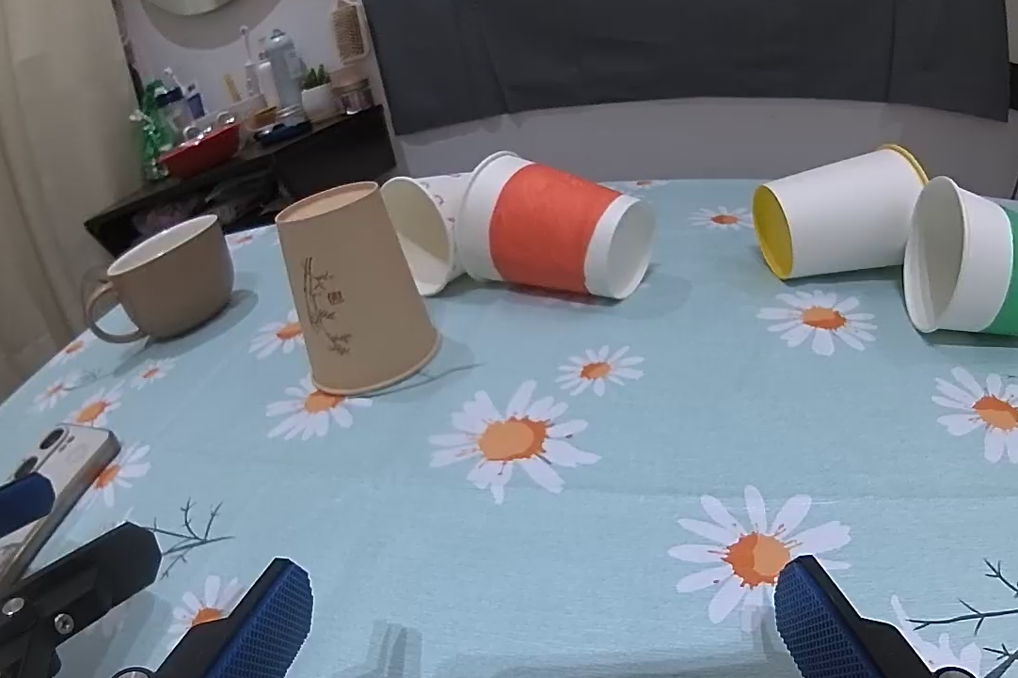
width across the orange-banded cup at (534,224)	61 mm
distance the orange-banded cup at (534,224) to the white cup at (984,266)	214 mm
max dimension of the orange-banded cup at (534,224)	104 mm
